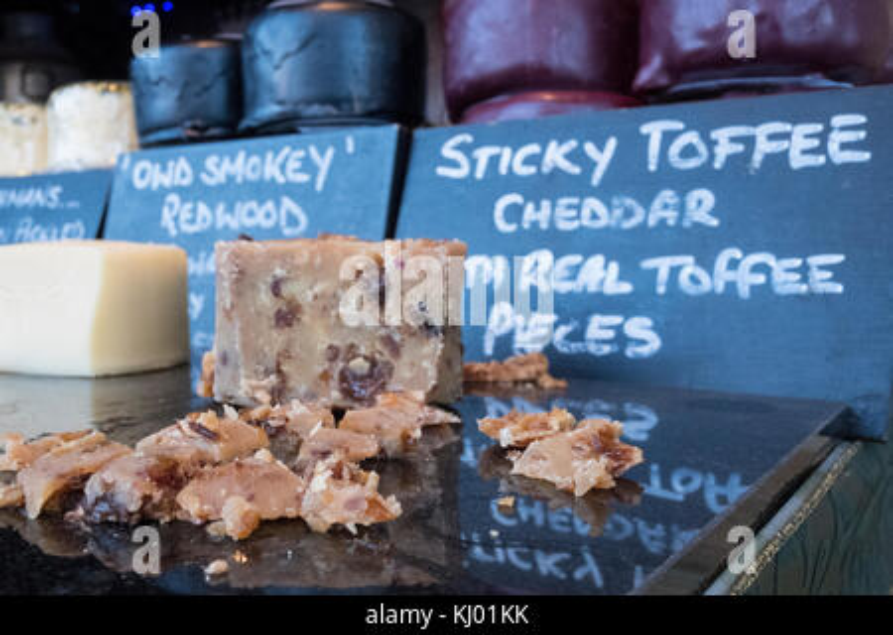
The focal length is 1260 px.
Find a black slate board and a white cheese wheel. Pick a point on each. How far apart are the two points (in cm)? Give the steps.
Black slate board: pixel (255, 197), depth ~ 59.3 cm
White cheese wheel: pixel (90, 126), depth ~ 68.8 cm
Difference in the image plane ~ 11.5 cm
Depth difference = 68.8 - 59.3 = 9.5 cm
Total distance = sqrt(difference in the image plane**2 + depth difference**2) = sqrt(11.5**2 + 9.5**2) = 14.9 cm
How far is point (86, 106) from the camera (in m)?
0.686
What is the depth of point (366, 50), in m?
0.586
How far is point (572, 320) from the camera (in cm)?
50.8
